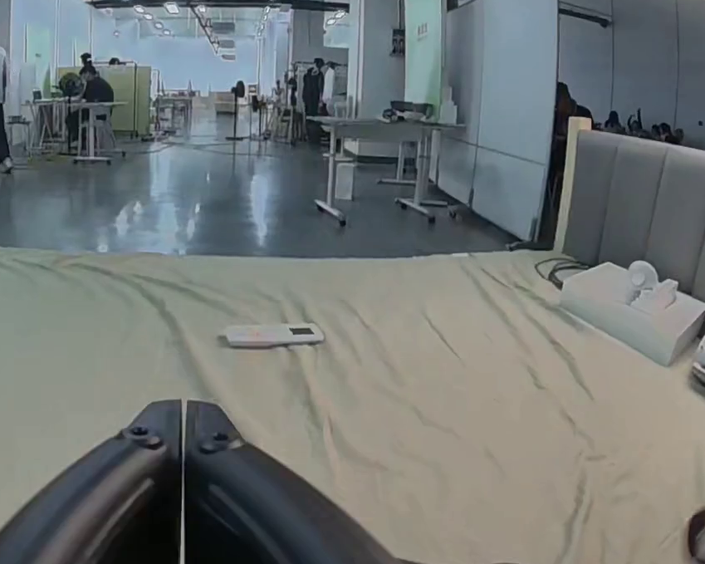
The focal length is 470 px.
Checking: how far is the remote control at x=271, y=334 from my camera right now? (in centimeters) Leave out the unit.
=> 75.1
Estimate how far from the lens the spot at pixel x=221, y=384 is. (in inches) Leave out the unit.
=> 24.2
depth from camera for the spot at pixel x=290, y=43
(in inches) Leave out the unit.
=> 251.0
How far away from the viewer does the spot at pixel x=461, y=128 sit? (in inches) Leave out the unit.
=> 150.8
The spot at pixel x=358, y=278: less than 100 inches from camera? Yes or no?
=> yes
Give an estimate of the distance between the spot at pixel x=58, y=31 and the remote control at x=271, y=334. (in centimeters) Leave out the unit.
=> 755.2
